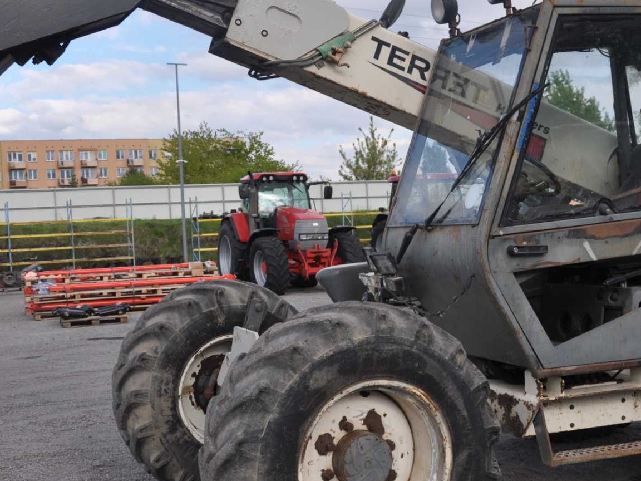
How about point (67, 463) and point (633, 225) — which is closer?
point (633, 225)

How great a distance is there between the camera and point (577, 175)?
438 centimetres

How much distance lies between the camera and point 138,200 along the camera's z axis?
3689 cm

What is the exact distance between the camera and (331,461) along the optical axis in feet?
12.1

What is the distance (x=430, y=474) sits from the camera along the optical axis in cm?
375

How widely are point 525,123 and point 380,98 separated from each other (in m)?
1.24

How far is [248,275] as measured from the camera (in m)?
21.2

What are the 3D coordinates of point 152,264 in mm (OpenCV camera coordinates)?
(-5862, 831, 30202)

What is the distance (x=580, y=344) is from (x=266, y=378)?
1.71m

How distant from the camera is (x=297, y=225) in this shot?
795 inches

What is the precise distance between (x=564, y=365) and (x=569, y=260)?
53 centimetres

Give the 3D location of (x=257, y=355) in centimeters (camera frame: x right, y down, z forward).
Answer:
(-26, 48, 359)

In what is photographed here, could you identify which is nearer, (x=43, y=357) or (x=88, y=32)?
(x=88, y=32)

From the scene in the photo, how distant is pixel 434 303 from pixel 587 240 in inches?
34.8

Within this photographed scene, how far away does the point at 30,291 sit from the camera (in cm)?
1823

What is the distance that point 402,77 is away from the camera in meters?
5.14

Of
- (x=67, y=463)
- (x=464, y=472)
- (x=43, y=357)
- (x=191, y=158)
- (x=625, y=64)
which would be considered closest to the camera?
(x=464, y=472)

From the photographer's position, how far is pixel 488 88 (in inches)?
176

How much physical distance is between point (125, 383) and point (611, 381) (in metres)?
2.82

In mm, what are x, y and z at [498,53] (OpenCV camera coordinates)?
(936, -985, 4455)

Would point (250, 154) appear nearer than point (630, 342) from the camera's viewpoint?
No

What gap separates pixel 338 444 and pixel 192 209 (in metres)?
33.7

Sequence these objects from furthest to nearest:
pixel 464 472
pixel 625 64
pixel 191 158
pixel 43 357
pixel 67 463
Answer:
1. pixel 191 158
2. pixel 43 357
3. pixel 67 463
4. pixel 625 64
5. pixel 464 472
